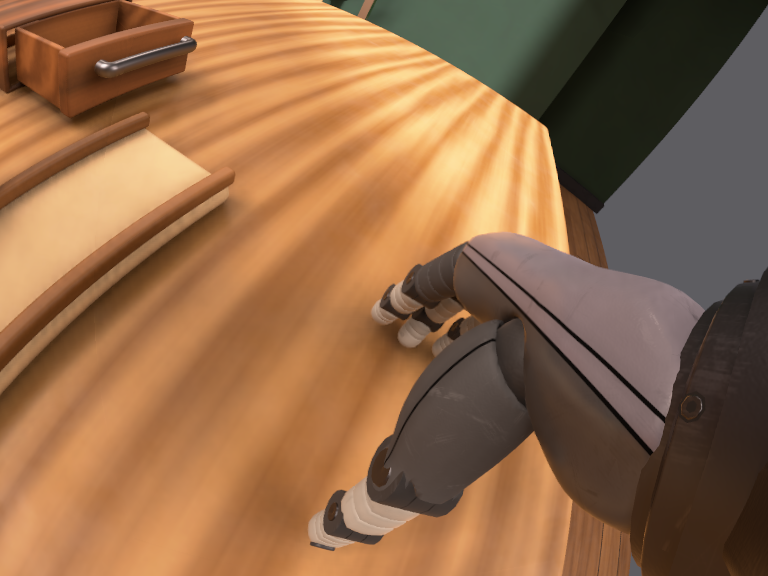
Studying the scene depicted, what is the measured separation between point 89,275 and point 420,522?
0.193 metres

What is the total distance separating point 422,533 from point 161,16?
1.484 feet

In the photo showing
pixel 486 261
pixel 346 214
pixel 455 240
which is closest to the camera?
pixel 486 261

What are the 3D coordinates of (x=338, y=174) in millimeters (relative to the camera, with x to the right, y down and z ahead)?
(-37, -93, 291)

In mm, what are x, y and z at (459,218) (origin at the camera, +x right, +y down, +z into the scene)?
(69, -64, 329)

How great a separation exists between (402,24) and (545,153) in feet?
8.103

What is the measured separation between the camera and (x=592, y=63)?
7.731 ft

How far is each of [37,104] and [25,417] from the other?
0.910ft

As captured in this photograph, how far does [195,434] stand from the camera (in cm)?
13.7

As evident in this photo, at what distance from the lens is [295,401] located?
0.548ft

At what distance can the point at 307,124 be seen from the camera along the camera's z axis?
1.055 ft

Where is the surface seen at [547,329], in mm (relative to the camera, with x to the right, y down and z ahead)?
(30, 8, 64)

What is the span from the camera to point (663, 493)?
0.105 ft

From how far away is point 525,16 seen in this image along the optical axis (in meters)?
2.011

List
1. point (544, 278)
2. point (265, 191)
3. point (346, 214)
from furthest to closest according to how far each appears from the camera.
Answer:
1. point (346, 214)
2. point (265, 191)
3. point (544, 278)

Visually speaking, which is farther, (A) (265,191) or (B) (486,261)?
(A) (265,191)

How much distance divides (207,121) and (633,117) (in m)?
3.505

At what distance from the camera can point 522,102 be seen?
245.1 cm

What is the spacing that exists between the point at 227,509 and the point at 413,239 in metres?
0.220

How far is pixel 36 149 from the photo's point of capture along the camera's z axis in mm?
171

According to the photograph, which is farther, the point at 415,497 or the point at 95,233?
the point at 95,233

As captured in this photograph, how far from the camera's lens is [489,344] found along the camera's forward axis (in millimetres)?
76
